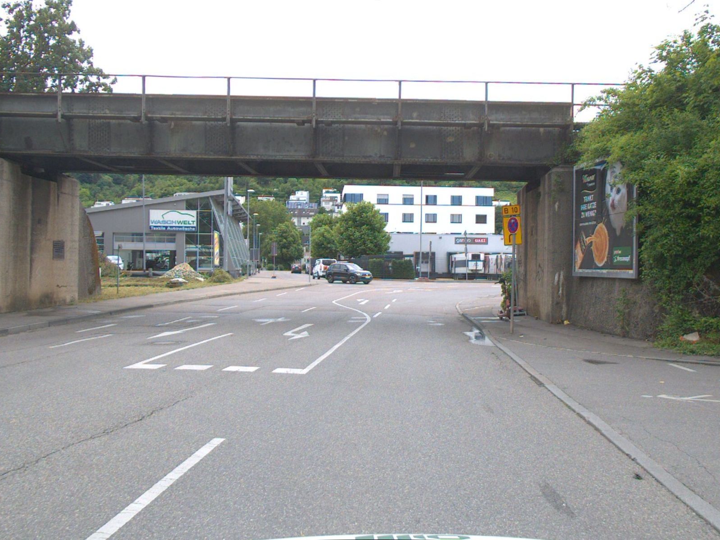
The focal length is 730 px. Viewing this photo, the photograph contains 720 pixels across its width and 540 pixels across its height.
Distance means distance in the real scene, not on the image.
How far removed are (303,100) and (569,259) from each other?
8659 mm

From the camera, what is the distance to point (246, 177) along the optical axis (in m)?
25.8

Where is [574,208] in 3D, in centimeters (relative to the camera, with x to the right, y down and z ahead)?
(602, -166, 2026)

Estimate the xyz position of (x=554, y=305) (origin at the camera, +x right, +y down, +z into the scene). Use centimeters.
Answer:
(548, 97, 2038)

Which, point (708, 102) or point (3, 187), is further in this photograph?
point (3, 187)

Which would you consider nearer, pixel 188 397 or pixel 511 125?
pixel 188 397

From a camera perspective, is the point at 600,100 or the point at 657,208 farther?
the point at 600,100

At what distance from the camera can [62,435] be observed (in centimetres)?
679

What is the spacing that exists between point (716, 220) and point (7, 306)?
19209 millimetres

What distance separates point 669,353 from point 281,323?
1106cm

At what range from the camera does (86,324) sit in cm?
2148

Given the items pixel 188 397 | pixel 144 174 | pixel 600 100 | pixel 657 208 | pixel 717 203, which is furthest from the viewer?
pixel 144 174

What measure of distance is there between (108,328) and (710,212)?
49.3 feet

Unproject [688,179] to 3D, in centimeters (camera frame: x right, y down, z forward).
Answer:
(645, -169, 1412)

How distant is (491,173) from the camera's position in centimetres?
2522

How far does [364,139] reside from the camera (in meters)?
21.4

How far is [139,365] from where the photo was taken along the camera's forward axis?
38.3ft

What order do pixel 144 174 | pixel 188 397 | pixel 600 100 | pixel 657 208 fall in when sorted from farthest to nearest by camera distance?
pixel 144 174 → pixel 600 100 → pixel 657 208 → pixel 188 397

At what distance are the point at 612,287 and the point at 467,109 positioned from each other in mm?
6918

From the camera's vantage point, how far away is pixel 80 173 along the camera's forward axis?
2566 cm

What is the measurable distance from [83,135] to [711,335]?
1767 cm

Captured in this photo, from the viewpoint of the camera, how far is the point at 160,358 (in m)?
12.5

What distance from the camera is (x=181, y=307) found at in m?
28.9
